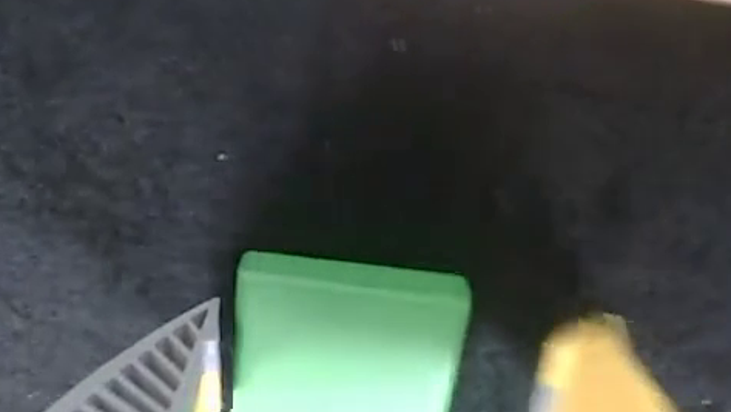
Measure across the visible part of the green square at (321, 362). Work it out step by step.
Real span ≈ 3.2 cm
Endpoints: (236, 353), (455, 378)
Span in pixels = √((455 - 236)² + (378 - 353)²) = 220 px
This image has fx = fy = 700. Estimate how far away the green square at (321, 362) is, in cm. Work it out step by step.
Depth = focal length · real span / span in pixels = 700 · 3.2 / 220 = 10.2 cm
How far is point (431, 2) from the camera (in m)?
0.090
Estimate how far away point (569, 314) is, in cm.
10.4
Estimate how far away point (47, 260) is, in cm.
11.7
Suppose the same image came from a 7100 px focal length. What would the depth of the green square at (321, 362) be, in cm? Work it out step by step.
Depth = focal length · real span / span in pixels = 7100 · 3.2 / 220 = 103.3 cm
